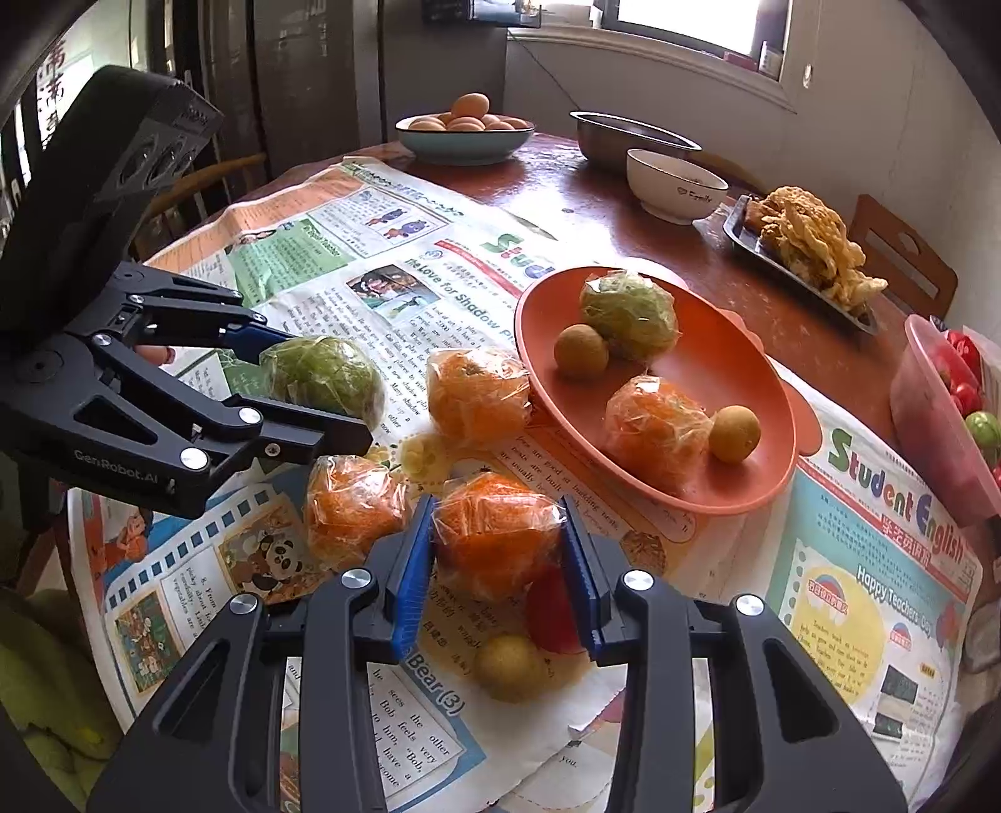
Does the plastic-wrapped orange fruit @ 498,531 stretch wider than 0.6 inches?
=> yep
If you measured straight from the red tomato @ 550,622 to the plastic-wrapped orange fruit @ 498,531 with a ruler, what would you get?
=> 1.4 inches
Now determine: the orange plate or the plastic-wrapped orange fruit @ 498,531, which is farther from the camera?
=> the orange plate
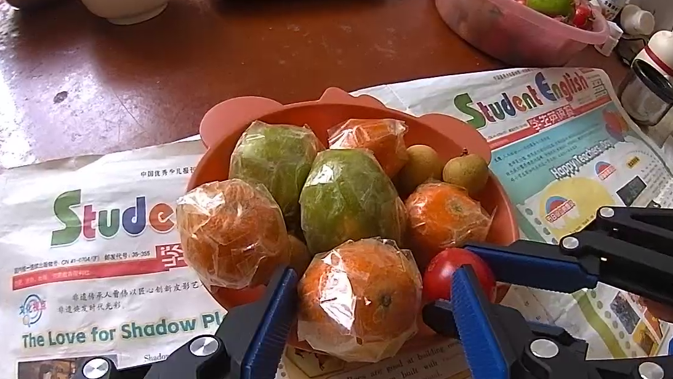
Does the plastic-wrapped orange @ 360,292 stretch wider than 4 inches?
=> nope
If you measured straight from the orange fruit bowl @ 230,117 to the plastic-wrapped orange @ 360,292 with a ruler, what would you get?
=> 4.8 inches
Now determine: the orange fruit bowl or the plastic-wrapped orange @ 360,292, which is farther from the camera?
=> the orange fruit bowl
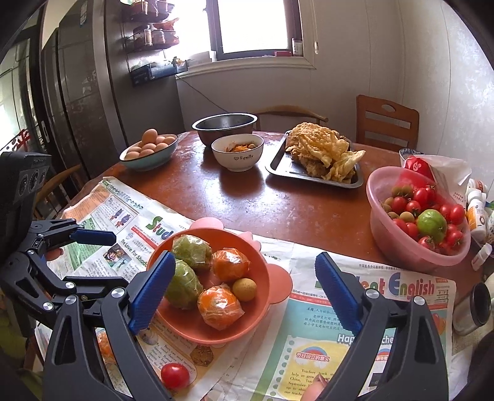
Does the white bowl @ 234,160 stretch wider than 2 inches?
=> yep
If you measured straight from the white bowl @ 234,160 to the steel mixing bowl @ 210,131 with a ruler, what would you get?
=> 5.6 inches
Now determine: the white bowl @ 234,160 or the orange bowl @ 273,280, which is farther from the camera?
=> the white bowl
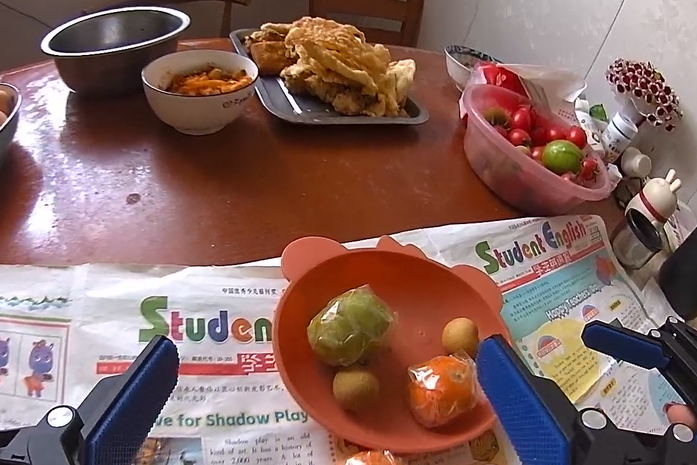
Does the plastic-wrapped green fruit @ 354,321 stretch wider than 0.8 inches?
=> yep
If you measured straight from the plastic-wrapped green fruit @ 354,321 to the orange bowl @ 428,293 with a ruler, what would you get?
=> 3.4 inches
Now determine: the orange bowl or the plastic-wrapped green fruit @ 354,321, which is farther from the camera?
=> the orange bowl
